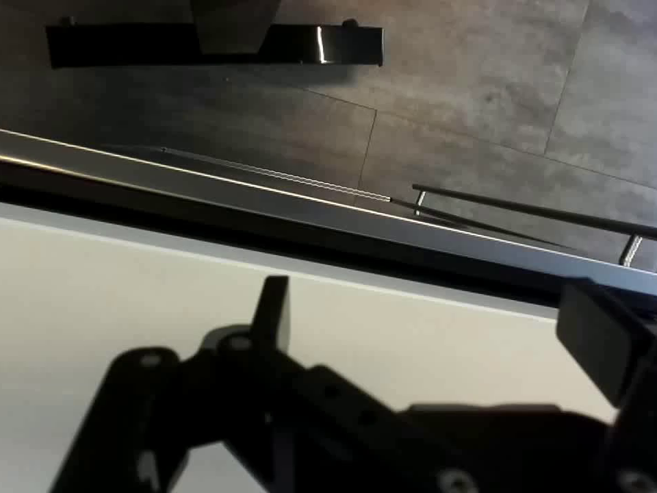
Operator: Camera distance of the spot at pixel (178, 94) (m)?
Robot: 1.036 metres.
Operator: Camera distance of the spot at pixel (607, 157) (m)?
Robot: 1.306 metres.
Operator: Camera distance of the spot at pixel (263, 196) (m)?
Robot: 0.333 metres.
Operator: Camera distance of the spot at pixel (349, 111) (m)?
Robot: 1.130 metres.
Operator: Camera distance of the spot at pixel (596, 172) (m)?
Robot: 1.308 metres.
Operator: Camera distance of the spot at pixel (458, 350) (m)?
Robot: 0.333 metres.
